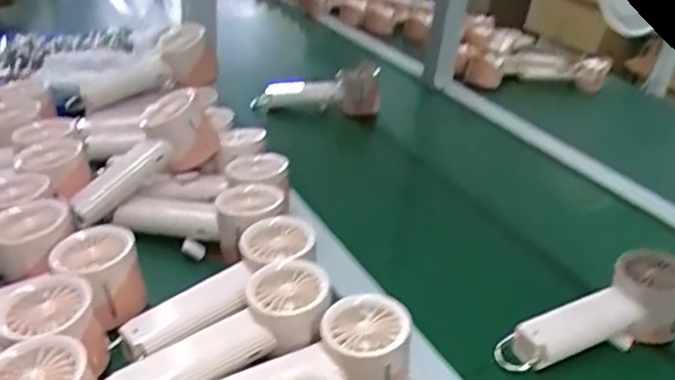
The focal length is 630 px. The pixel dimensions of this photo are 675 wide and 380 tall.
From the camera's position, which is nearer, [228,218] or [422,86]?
[228,218]

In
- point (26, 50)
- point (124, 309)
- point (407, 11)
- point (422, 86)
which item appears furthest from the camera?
point (407, 11)

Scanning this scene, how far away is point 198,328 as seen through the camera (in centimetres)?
47.1

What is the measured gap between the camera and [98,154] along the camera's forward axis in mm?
721

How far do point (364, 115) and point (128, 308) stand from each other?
560 millimetres

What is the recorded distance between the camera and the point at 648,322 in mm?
551

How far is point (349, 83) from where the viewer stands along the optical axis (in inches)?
37.47

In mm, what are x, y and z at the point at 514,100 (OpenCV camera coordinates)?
(347, -176, 1229)

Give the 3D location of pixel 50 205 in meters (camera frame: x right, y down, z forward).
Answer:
(-0.242, 0.013, 0.530)

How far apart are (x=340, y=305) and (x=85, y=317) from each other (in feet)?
0.585

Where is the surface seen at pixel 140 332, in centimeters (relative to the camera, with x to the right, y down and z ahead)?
(-14.6, 10.5, 46.5)

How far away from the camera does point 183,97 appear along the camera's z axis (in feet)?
2.158

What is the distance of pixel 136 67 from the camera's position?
0.847 meters

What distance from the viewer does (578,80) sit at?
121.1cm

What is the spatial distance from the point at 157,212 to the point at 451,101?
2.483 ft

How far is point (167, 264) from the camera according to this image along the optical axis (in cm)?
57.6

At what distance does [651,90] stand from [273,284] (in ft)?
4.783

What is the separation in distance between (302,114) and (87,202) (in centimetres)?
44.7

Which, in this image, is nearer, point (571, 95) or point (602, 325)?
point (602, 325)

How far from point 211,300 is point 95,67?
18.03 inches

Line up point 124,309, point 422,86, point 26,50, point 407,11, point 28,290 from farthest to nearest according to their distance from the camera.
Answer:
point 407,11 → point 422,86 → point 26,50 → point 124,309 → point 28,290

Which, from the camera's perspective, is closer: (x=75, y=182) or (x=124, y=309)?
(x=124, y=309)

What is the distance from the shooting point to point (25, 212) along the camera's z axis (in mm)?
520
